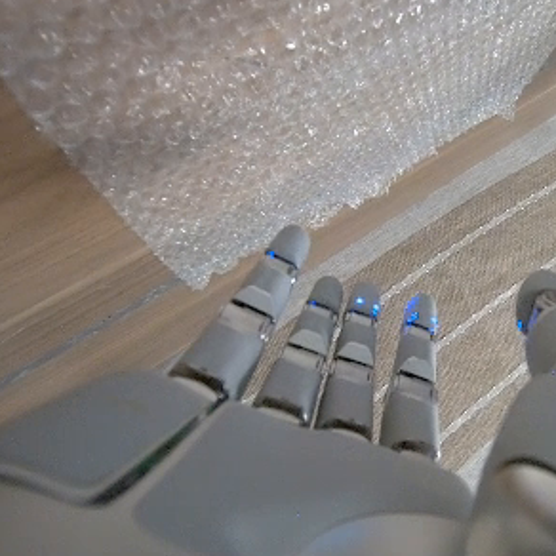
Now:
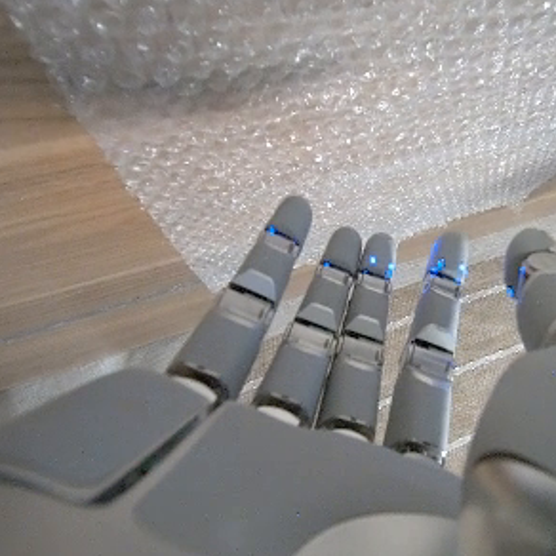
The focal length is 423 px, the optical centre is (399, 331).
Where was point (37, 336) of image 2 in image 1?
[1, 392]
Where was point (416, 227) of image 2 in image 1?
[406, 159]
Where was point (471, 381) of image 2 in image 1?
[490, 325]
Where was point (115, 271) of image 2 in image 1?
[67, 280]
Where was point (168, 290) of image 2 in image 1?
[142, 298]
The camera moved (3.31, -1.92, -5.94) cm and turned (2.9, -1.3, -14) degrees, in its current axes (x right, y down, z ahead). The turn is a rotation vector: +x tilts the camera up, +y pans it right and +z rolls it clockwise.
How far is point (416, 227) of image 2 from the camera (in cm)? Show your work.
In image 1: (406, 159)
Lens distortion: small, but non-square pixels can throw off triangulation
Depth ≈ 51.1 cm
